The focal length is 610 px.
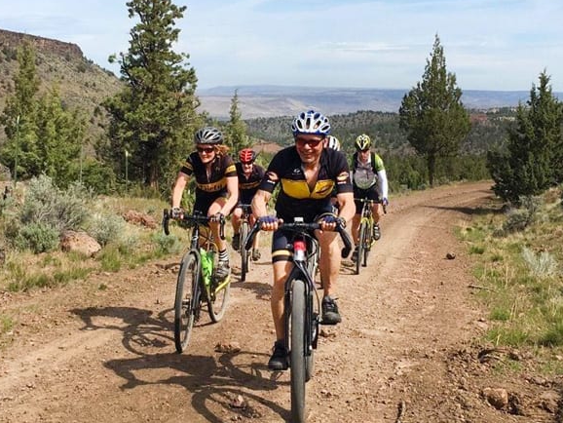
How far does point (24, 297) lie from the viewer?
908cm

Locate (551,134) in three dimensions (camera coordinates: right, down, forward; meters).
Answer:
(13.86, -4.01, 31.38)

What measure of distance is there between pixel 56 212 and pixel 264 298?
240 inches

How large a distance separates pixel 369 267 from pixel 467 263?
2866mm

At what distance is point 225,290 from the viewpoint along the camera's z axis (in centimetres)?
836

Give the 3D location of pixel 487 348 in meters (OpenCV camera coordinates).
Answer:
(2.44, 1.61, 7.36)

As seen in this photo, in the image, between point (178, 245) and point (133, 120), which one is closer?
point (178, 245)

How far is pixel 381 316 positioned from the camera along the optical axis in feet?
29.4

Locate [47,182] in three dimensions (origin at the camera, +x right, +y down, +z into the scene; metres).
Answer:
(-5.40, -0.67, 13.81)

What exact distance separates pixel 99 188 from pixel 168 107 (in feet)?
17.5

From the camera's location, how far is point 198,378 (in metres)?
6.21

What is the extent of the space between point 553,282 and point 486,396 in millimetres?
6008

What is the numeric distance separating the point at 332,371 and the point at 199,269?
6.29 feet

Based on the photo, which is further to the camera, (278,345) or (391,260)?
(391,260)

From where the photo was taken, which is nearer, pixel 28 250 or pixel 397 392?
pixel 397 392

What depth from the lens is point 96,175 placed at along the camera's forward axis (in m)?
29.1

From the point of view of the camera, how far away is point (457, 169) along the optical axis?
6848 cm

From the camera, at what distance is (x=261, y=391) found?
6.00 m

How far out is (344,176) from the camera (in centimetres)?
611

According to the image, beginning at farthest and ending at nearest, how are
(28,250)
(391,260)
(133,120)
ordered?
1. (133,120)
2. (391,260)
3. (28,250)

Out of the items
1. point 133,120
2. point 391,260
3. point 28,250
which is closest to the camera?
point 28,250

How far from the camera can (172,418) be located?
5353mm

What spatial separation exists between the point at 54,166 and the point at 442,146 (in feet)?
92.5
